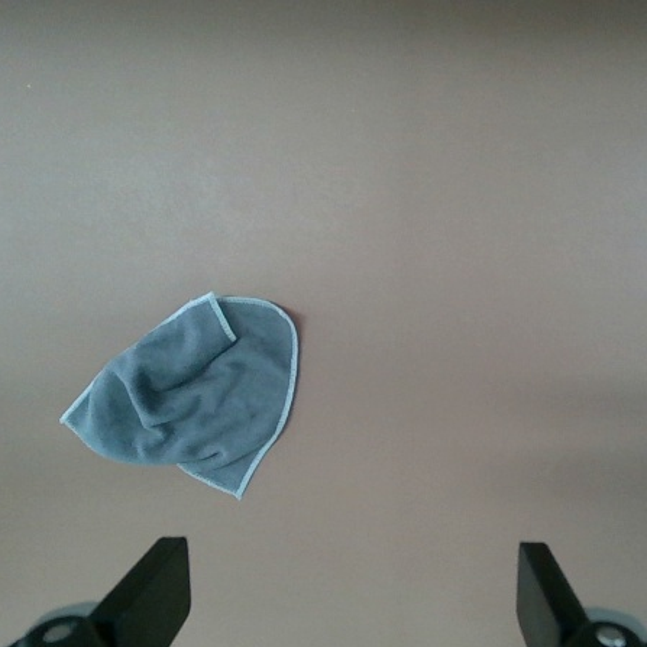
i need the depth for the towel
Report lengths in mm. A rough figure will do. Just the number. 579
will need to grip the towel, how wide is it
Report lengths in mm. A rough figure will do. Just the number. 183
